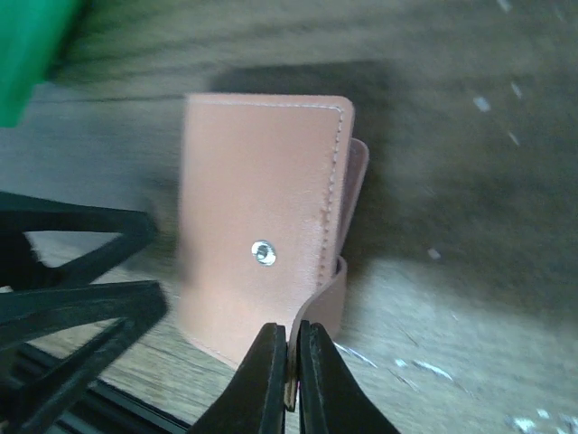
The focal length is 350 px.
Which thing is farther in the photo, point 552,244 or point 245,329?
point 245,329

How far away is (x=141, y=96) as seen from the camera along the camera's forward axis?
0.17 m

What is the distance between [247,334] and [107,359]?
0.172 feet

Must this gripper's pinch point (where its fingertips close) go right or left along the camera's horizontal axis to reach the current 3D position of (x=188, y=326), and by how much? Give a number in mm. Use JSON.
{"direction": "left", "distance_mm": 45}

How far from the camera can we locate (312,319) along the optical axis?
0.10 metres

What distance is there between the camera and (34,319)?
107 mm

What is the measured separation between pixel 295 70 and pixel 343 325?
10.0cm

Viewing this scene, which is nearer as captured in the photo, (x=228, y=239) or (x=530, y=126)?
(x=530, y=126)

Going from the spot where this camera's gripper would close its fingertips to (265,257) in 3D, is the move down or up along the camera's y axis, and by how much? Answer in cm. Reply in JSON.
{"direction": "up", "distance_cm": 2.0}

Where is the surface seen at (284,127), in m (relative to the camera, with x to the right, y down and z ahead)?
(-0.001, -0.029, 0.113)

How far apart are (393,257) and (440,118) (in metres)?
0.05

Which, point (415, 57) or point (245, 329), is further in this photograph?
point (245, 329)

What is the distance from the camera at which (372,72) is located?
11.8 cm

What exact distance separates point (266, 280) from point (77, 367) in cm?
7.5

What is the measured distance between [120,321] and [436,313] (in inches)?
4.53

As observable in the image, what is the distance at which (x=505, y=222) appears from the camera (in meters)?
0.11

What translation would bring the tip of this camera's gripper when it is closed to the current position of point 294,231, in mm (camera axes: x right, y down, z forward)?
(1, -30, 21)

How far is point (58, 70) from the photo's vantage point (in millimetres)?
196

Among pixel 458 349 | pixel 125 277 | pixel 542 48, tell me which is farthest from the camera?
pixel 125 277

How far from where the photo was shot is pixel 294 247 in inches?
4.59

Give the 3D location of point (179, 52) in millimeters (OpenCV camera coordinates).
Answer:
(-48, -72, 154)

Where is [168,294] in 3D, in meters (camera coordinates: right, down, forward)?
(-0.063, 0.041, 0.187)

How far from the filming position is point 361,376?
0.463ft

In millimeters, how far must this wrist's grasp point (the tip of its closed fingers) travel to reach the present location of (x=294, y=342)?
11

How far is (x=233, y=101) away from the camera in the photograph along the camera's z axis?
124mm

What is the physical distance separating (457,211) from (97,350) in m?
0.14

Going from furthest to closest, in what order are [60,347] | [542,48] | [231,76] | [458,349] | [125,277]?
[60,347] → [125,277] → [231,76] → [458,349] → [542,48]
